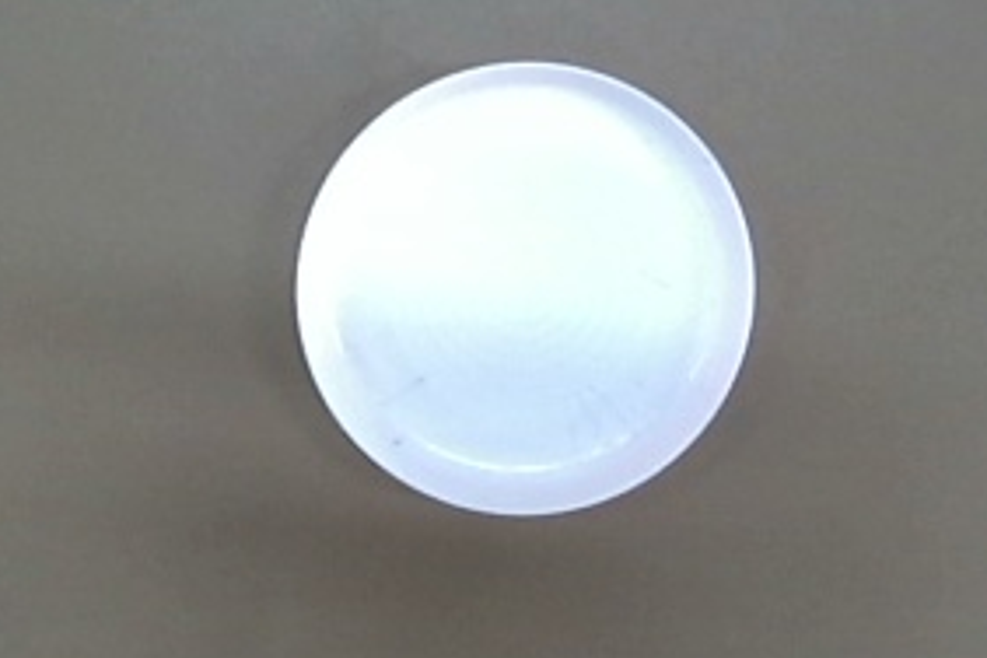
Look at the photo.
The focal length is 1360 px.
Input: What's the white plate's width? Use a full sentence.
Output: For the white plate, the width is 184 millimetres.
